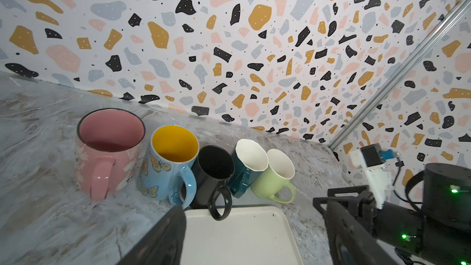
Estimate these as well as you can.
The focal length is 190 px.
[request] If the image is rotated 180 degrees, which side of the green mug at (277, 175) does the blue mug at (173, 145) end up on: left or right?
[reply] Right
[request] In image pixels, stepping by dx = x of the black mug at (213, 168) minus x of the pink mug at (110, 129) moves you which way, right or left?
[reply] Right
